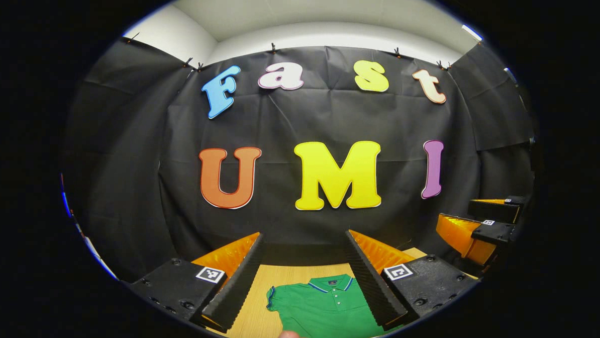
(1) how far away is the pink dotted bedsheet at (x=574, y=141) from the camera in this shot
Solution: Pink dotted bedsheet not visible.
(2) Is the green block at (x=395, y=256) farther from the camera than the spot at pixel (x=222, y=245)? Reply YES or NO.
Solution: Not in the image.
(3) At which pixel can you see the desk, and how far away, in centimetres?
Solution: (x=267, y=280), 49 centimetres
